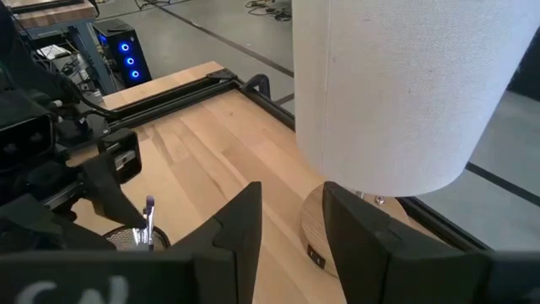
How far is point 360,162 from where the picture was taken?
0.660 feet

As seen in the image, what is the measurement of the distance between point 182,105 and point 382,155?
550 mm

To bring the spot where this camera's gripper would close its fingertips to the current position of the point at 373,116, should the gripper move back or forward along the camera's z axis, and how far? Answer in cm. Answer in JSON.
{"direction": "forward", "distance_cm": 6.5}

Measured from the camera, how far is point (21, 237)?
0.190m

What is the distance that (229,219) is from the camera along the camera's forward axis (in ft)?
0.241

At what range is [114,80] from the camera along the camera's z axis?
9.005ft

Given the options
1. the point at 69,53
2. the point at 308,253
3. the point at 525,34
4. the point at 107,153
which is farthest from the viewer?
the point at 69,53

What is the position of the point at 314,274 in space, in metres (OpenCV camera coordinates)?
(0.058, 0.154, 0.344)

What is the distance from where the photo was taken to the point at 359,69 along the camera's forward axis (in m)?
0.160

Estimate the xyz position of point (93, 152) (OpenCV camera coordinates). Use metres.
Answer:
(-0.347, 0.001, 0.540)

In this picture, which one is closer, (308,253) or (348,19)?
(348,19)

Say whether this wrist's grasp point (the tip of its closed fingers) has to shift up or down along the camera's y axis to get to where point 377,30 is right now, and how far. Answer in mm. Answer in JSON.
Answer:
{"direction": "up", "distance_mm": 82}

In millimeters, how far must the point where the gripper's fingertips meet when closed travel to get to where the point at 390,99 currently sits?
96

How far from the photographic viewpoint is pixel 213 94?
0.686m

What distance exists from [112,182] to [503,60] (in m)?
0.290

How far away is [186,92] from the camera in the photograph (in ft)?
2.247

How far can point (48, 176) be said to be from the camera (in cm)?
22.7

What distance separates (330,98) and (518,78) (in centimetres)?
312.0

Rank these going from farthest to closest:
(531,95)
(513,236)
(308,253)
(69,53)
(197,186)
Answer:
(69,53) > (531,95) > (513,236) > (197,186) > (308,253)

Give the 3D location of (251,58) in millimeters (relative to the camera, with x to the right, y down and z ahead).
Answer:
(-190, -1080, 3176)

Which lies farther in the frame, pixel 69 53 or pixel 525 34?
pixel 69 53

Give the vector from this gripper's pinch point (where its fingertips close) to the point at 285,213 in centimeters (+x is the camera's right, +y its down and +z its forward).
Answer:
(1.6, 7.4, 30.7)

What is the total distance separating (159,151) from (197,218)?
190mm

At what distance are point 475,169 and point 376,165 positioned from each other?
2.049 metres

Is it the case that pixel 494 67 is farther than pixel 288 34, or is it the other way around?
pixel 288 34

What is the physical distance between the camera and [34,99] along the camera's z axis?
0.215m

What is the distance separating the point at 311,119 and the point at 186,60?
336.7 centimetres
